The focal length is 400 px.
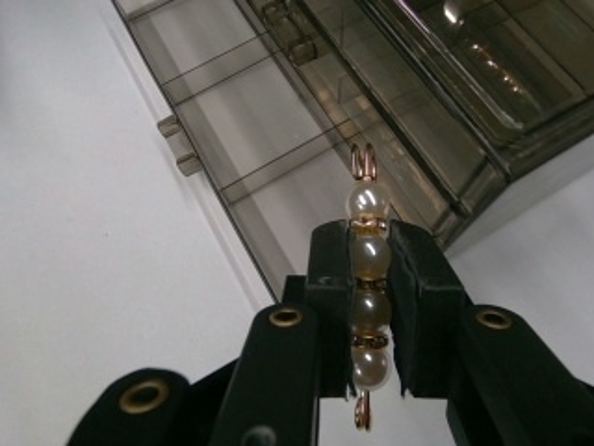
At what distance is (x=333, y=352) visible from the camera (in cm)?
7.1

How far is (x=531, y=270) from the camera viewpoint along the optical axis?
186 mm

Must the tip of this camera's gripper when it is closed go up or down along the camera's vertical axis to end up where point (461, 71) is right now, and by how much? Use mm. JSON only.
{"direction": "up", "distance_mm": 47}

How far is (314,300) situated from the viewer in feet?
0.230

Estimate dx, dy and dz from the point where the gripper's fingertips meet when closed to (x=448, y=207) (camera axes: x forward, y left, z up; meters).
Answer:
(0.023, -0.035, 0.012)

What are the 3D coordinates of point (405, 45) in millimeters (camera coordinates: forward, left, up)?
(111, -31, 50)

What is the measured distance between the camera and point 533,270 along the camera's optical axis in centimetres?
18.6

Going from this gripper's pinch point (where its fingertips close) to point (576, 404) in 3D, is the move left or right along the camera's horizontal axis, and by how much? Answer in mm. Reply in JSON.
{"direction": "right", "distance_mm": 17}

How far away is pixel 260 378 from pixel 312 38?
15.5 centimetres

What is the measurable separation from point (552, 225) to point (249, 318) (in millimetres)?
156

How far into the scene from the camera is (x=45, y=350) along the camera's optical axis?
0.644 ft

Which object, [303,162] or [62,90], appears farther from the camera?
[62,90]

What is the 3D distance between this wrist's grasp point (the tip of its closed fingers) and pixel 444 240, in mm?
51

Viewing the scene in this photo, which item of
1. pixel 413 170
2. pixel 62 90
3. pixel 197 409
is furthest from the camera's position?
pixel 62 90

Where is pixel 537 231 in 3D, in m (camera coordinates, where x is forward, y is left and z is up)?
(0.192, -0.120, -0.004)

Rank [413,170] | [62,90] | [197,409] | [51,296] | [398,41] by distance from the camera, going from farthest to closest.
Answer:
1. [62,90]
2. [51,296]
3. [413,170]
4. [398,41]
5. [197,409]

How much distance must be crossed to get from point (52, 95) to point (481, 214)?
24.9cm

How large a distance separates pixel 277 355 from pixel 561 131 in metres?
0.090

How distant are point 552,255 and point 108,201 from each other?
227 millimetres

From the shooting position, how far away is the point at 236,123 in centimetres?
22.7

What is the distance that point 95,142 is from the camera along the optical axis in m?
0.234

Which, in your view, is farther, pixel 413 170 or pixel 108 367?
pixel 108 367

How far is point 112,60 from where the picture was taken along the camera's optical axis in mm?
254

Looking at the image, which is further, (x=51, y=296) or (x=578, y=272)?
(x=51, y=296)

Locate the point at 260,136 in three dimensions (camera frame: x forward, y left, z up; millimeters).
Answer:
(222, 19, 47)

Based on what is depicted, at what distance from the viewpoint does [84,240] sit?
0.701 ft

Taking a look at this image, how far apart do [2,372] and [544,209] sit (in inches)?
10.69
